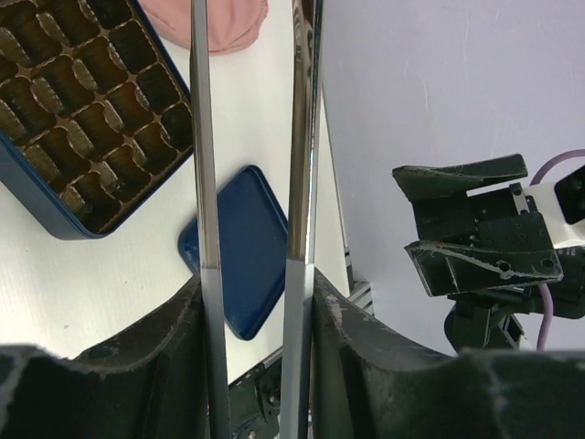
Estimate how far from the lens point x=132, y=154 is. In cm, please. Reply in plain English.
From where the picture was taken, point x=132, y=154 is about 35.8 cm away.

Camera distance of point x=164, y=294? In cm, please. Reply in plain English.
The estimated depth of point x=164, y=294 from the camera is 43.1 cm.

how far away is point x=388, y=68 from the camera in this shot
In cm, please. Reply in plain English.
The camera is separated from point x=388, y=68 by 76.6 cm.

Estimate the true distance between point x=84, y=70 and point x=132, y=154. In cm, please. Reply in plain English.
Between point x=84, y=70 and point x=132, y=154, the distance is 8.0 cm.

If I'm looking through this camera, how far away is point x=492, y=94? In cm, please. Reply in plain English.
The estimated depth of point x=492, y=94 from the camera is 68.8 cm.

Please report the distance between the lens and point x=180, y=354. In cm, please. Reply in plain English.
The range from the camera to point x=180, y=354 is 7.7 cm.

